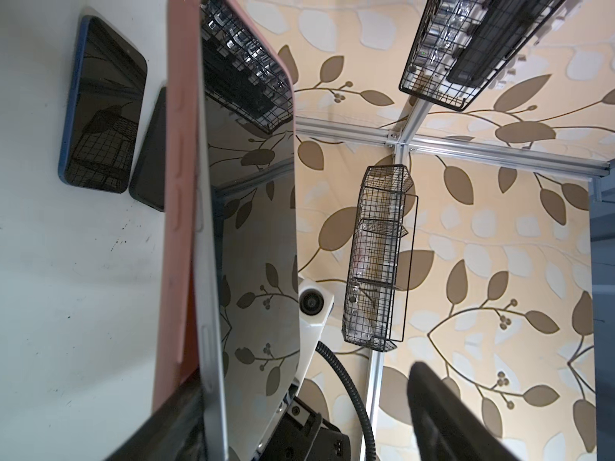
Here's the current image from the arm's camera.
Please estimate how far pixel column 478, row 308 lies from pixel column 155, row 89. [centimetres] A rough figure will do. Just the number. 79
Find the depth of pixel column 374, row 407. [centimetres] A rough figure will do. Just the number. 60
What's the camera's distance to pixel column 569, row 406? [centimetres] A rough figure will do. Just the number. 59
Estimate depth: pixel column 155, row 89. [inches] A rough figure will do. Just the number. 13
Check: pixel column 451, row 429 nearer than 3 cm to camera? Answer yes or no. No.
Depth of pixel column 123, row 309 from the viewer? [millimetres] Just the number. 338
